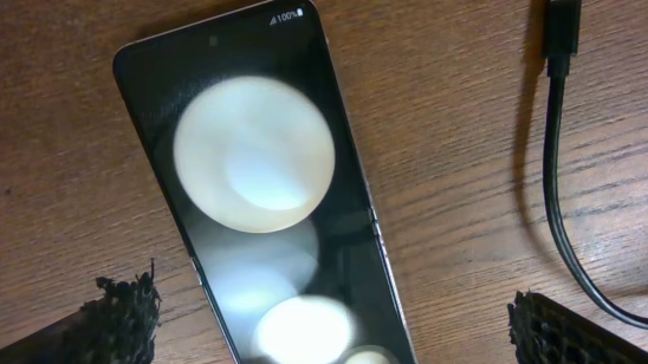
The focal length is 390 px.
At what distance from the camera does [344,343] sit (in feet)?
0.512

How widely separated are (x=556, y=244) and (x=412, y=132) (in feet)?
0.227

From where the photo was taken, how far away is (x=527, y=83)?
13.5cm

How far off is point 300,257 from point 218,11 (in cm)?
9.2

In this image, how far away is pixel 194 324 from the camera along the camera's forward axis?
0.163 meters

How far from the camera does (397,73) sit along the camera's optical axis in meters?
0.136

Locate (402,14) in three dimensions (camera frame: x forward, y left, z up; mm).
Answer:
(131, -27, 58)

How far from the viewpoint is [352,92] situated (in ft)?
0.451

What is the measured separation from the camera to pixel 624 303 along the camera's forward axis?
15.8 centimetres

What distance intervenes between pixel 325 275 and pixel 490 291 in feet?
0.228

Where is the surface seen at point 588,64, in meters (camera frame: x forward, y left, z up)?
(0.133, -0.096, 0.043)

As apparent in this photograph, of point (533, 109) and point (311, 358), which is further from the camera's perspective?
point (311, 358)

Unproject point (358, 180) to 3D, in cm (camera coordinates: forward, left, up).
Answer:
(13.9, -1.3, 0.1)

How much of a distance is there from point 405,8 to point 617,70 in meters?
0.082

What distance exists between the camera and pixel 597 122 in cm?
13.8

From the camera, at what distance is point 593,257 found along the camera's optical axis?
152 millimetres

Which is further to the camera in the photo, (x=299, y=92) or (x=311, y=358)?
(x=311, y=358)

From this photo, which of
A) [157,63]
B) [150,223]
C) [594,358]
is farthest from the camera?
[150,223]

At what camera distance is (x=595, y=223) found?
0.149 meters

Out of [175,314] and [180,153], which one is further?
[175,314]

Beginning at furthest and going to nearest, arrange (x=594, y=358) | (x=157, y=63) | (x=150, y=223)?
(x=150, y=223)
(x=157, y=63)
(x=594, y=358)

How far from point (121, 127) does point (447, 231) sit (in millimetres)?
129
